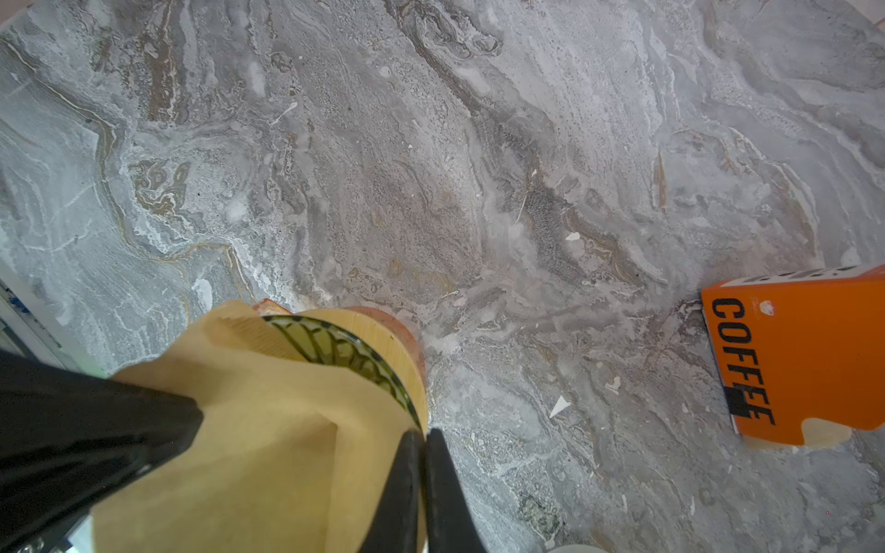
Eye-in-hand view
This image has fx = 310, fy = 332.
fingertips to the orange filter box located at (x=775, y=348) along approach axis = 11 cm
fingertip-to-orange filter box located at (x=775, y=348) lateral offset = Right by 25 cm
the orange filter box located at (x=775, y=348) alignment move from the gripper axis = Right by 25 cm; down by 6 cm
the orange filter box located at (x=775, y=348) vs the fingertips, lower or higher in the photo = Higher
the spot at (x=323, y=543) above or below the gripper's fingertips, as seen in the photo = Below
